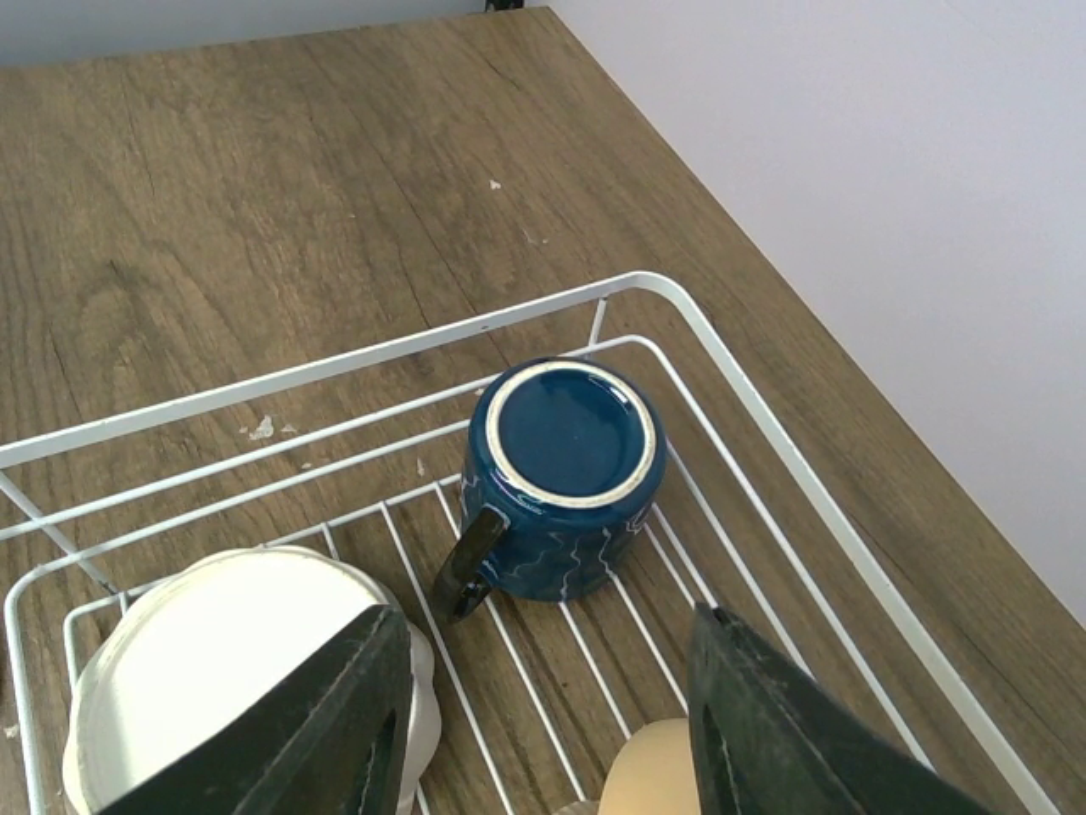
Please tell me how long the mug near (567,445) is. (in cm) Approximately 11.0 centimetres.
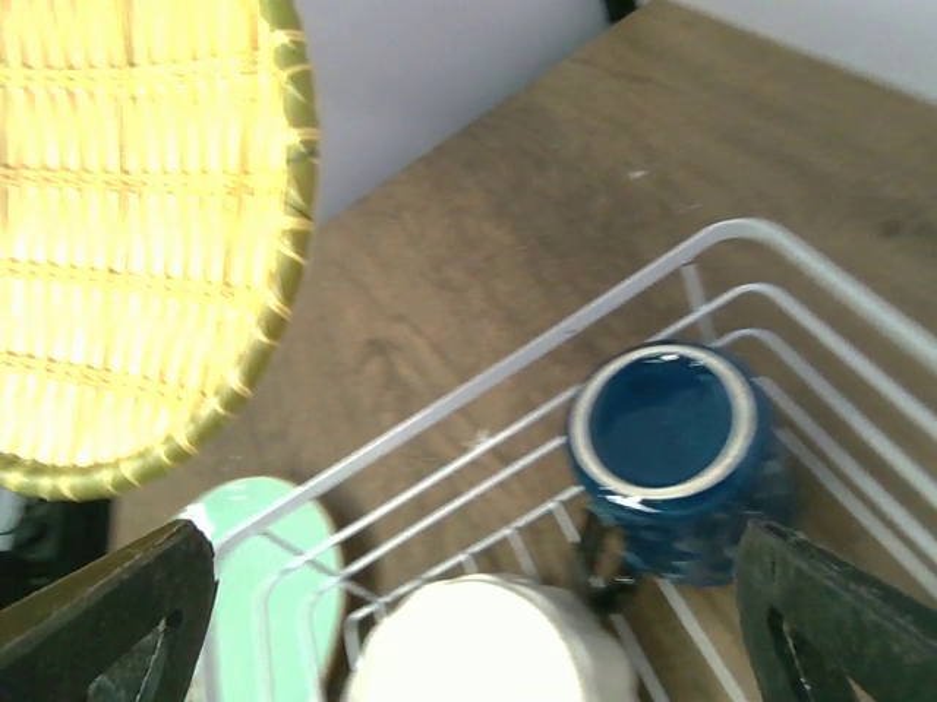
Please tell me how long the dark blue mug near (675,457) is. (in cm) Approximately 11.2 centimetres.
